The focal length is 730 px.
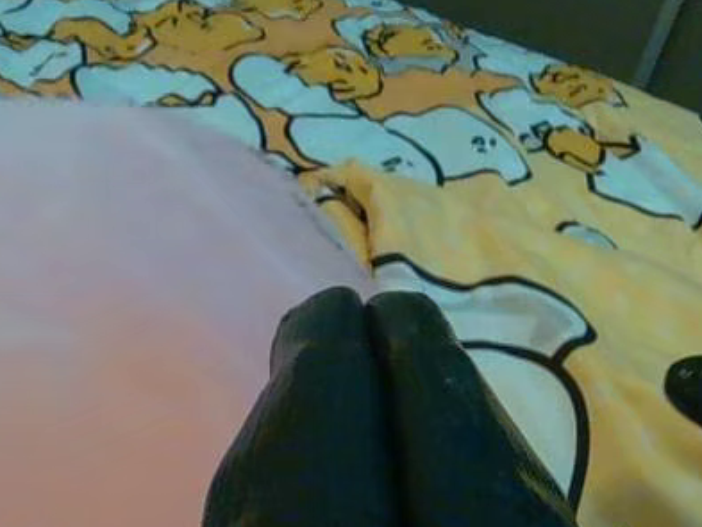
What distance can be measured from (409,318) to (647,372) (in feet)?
1.015

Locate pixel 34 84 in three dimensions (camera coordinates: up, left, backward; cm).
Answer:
(14.9, 26.4, -58.7)

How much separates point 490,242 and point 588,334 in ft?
0.249

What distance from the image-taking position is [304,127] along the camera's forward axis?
2.000 ft

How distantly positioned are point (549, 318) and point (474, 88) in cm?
43.4

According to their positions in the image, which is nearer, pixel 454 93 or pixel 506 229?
pixel 506 229

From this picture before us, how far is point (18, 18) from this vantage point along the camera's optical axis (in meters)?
0.708

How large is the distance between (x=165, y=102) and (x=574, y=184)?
1.145 ft

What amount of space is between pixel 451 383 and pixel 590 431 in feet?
0.926

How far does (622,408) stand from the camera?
34.0 cm

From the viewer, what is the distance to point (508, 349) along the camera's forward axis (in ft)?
1.175

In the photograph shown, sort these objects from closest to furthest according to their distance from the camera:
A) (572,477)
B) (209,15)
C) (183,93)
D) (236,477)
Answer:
(236,477) → (572,477) → (183,93) → (209,15)

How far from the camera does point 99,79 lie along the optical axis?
0.619 m

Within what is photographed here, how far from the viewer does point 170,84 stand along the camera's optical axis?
2.109ft

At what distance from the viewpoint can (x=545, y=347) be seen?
1.181 feet

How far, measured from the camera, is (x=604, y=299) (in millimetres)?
398

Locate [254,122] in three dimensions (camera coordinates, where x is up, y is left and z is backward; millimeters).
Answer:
(118, 81, -602)

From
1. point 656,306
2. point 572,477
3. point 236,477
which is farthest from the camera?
point 656,306

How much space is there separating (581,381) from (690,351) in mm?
71

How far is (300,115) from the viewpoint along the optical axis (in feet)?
2.065

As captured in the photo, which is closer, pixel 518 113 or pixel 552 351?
pixel 552 351

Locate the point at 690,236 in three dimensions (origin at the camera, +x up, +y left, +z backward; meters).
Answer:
(0.021, -0.262, -0.577)
